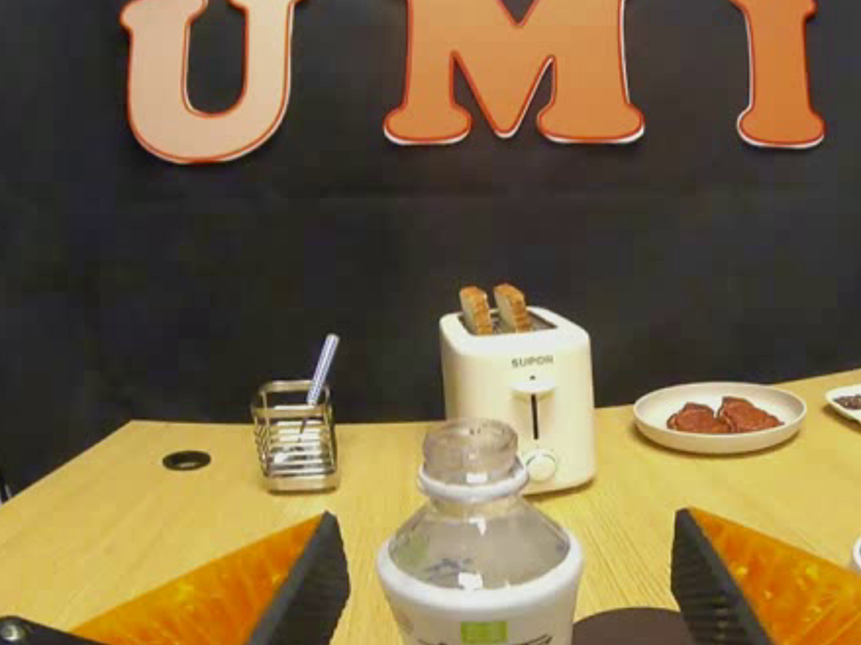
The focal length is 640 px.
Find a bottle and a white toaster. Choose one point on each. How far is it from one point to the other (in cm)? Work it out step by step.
Bottle: pixel (479, 559), depth ~ 17.0 cm
White toaster: pixel (514, 373), depth ~ 52.3 cm
Gap across the image ~ 1.7 cm
Depth gap = 52.3 - 17.0 = 35.3 cm
Distance = sqrt(gap across the image**2 + depth gap**2) = sqrt(1.7**2 + 35.3**2) = 35.3 cm
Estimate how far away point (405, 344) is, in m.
0.808
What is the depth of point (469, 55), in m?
0.797
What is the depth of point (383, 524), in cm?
47.1
